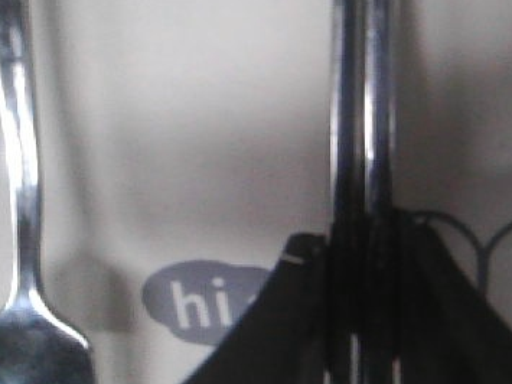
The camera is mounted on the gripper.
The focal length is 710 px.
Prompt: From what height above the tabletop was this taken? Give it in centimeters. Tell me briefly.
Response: It's 12.4 centimetres up.

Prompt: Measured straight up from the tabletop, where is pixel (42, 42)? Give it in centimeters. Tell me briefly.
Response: Its height is 0.0 centimetres.

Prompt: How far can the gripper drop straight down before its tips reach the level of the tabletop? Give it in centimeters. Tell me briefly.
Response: The drop is 1.7 centimetres.

